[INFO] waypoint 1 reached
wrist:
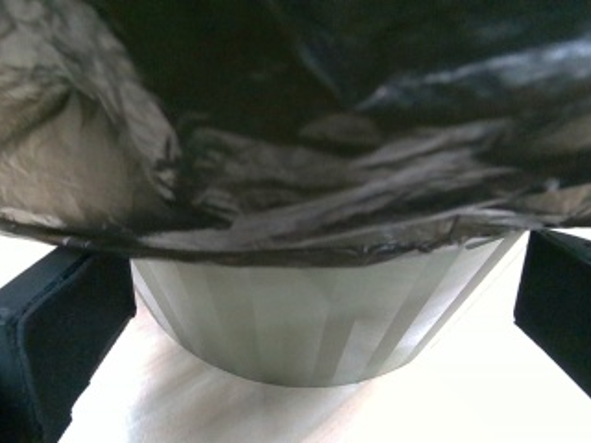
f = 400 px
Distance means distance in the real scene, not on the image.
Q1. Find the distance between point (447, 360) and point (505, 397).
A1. 22 millimetres

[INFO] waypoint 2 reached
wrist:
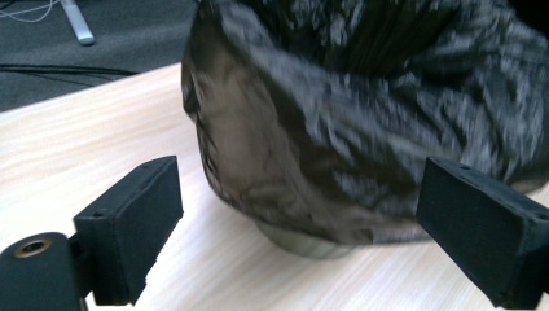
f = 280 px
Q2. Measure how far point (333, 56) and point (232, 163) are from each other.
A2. 146 millimetres

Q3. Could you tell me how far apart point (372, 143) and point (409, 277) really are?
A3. 214 millimetres

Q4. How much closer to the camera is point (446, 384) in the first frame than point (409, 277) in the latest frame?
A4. 139 millimetres

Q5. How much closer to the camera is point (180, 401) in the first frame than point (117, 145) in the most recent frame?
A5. 190 millimetres

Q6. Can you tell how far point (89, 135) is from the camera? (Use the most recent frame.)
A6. 328 millimetres

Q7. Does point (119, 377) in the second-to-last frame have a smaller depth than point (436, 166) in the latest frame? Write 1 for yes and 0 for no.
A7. 0

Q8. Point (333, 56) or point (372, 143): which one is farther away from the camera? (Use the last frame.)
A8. point (333, 56)

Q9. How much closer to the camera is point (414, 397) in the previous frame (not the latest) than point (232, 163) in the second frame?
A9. 41 millimetres

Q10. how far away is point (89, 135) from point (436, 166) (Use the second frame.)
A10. 362 millimetres

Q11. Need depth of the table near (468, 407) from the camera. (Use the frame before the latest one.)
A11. 141 millimetres

